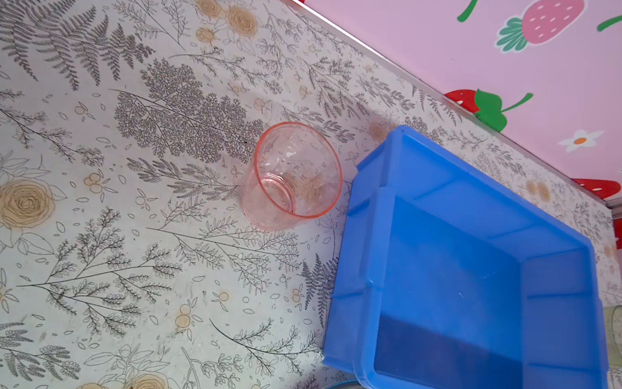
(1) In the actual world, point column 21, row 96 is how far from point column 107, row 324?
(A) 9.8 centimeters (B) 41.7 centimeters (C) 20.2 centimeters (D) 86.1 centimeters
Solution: (C) 20.2 centimeters
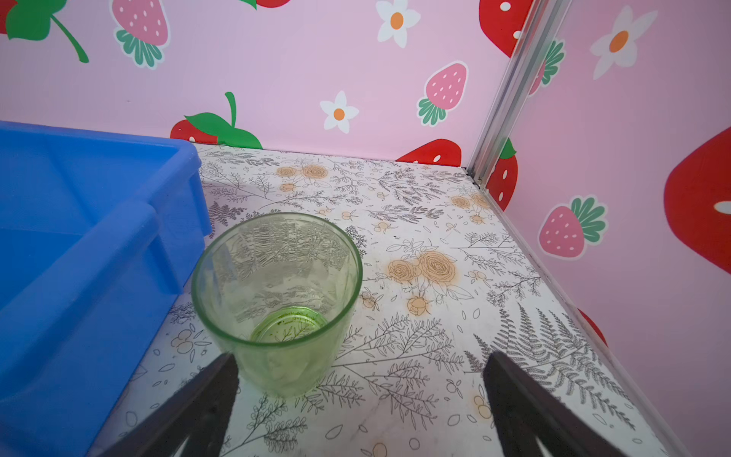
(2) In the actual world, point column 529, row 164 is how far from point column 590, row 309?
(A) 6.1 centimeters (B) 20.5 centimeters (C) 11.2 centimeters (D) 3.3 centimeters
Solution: (B) 20.5 centimeters
